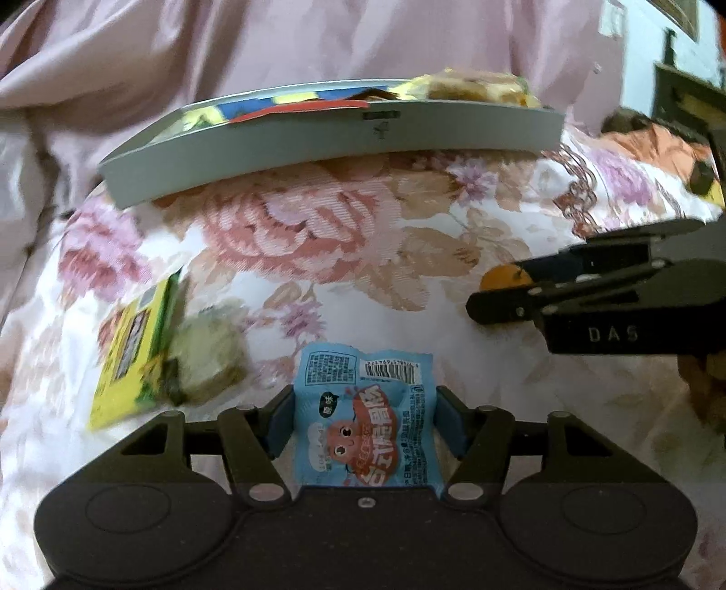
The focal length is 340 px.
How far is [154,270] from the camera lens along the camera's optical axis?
0.220 m

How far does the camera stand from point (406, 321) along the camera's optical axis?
195mm

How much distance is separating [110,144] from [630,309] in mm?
458

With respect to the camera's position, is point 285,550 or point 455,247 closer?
point 285,550

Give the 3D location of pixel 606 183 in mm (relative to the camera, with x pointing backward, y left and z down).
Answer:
(-251, -233, -125)

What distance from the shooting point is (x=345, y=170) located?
22.6cm

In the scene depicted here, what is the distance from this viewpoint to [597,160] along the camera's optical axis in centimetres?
25.7

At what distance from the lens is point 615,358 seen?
0.170 metres

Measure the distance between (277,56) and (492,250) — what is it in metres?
0.439

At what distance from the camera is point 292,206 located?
0.754 ft

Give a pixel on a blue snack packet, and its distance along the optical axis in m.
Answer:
[365, 427], 0.129 m

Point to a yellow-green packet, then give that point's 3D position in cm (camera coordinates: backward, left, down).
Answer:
(132,349), at (-14.4, 12.2, 1.9)

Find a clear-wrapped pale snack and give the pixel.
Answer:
(209, 354)

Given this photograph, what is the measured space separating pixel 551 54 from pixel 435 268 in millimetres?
606

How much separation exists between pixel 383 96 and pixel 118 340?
262mm

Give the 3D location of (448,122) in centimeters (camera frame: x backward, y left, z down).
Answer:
(-19.4, -5.4, -12.6)

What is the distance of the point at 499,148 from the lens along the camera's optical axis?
21.8 centimetres

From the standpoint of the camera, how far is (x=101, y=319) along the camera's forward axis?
0.613 ft

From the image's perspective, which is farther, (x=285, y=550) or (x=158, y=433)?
(x=158, y=433)
